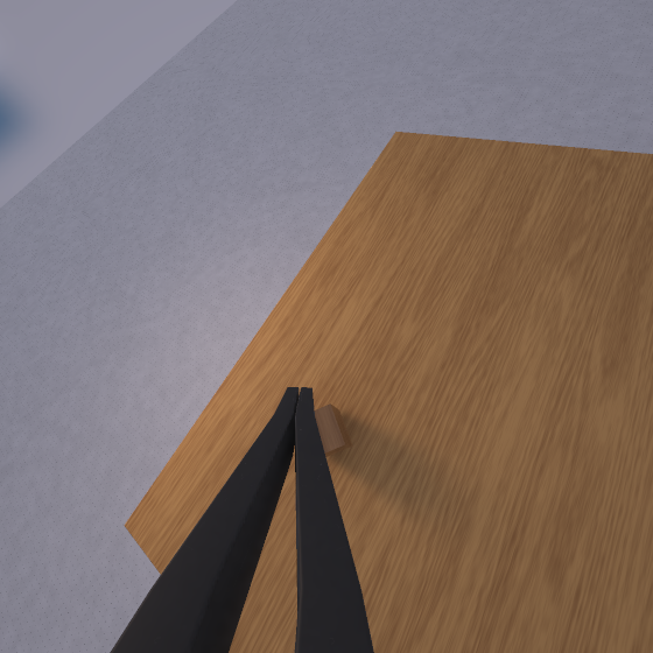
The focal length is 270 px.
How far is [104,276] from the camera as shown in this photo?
6.269 ft

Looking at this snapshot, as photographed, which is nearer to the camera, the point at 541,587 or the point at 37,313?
the point at 541,587

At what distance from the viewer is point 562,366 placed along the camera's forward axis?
1.131 feet

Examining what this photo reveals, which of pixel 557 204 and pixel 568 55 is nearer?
pixel 557 204

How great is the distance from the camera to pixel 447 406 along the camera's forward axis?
35.8cm

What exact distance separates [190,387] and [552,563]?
1.408 meters

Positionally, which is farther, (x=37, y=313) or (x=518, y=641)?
(x=37, y=313)

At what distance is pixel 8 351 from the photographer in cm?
182.3

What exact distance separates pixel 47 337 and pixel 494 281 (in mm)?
2530

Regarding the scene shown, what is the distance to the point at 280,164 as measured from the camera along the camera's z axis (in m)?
1.955

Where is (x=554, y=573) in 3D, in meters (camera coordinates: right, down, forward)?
(0.231, 0.250, 0.271)

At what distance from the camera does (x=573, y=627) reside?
0.253m

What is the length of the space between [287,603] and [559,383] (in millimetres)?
424

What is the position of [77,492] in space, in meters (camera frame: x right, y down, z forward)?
(-1.167, 0.779, 1.255)

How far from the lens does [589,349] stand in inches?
13.60

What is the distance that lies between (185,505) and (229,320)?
1.165 meters

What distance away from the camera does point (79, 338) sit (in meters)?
1.700
